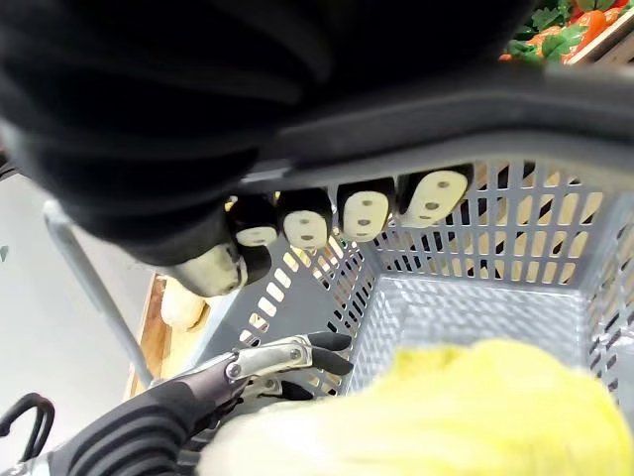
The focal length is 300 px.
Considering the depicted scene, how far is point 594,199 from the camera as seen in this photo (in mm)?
240

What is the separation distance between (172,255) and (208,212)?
0.61 inches

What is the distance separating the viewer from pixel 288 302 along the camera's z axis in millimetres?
278

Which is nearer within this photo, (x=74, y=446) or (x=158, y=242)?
(x=158, y=242)

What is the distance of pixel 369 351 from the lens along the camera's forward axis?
35.2cm

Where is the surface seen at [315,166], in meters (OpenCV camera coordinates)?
(0.001, -0.020, 0.071)

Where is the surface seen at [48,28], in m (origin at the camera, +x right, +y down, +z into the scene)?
(-0.034, -0.029, 0.038)

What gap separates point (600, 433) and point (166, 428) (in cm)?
23.3

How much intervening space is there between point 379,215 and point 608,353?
251mm

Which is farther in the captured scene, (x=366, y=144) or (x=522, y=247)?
(x=522, y=247)

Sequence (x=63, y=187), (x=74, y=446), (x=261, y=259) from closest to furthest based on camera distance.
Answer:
(x=63, y=187), (x=261, y=259), (x=74, y=446)

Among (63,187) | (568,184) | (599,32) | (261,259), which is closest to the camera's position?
(63,187)

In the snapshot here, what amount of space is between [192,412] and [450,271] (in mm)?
290

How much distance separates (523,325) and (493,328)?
2.6 centimetres

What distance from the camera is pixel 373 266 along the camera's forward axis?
0.370 m

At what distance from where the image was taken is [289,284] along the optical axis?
28.0 cm

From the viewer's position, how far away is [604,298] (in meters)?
0.239

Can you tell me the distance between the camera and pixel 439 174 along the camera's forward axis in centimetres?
7.8

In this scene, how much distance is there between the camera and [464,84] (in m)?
0.054

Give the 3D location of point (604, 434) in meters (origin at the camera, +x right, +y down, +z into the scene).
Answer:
(0.161, 0.101, 0.158)

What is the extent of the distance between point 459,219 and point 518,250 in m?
0.067

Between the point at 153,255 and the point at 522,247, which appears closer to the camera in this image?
the point at 153,255

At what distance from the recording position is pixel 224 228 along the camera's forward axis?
81 millimetres
